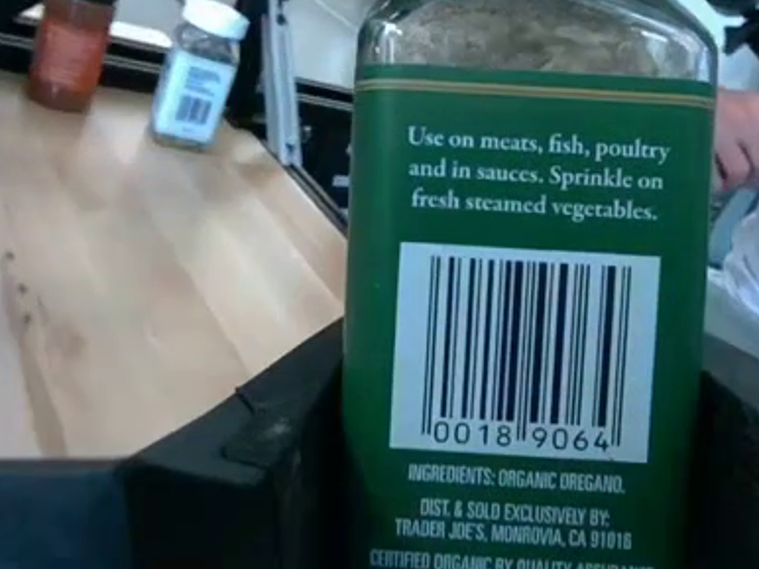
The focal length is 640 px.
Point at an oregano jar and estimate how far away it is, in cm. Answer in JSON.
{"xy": [529, 201], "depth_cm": 7.3}
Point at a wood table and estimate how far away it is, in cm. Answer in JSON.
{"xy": [93, 337], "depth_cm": 29.4}
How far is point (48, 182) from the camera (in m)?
0.378
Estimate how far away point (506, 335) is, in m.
0.073
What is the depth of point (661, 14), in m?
0.075
